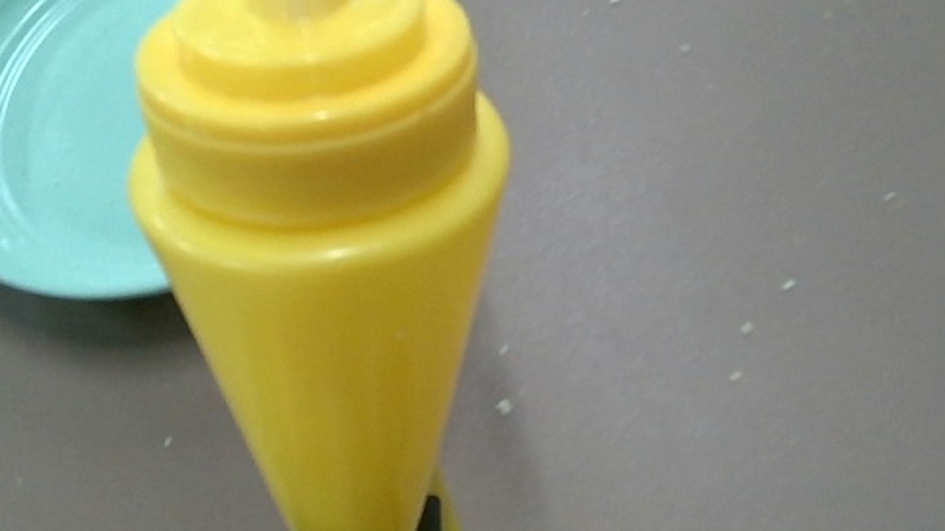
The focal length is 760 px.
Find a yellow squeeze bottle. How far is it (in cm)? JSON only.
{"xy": [320, 165], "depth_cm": 6.9}
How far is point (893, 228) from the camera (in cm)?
23.6
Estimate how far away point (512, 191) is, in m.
0.262
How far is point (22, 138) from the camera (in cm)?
29.5
